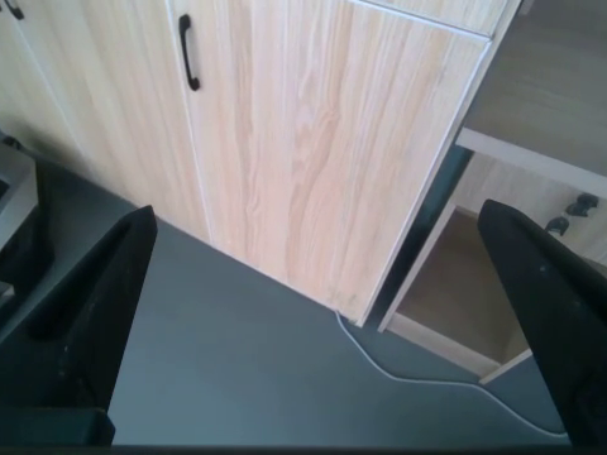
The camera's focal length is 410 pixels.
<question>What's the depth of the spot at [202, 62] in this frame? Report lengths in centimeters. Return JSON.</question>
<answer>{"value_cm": 64.6}</answer>
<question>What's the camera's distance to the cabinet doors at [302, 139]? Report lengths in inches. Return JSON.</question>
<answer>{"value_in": 26.5}</answer>
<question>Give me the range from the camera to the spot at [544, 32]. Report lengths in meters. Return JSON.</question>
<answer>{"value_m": 0.700}</answer>
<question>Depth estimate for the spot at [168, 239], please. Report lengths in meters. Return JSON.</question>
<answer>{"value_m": 1.199}</answer>
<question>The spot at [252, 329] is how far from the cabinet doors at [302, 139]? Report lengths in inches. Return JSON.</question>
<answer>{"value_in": 22.9}</answer>
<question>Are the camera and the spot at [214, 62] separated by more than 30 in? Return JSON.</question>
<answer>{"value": false}</answer>
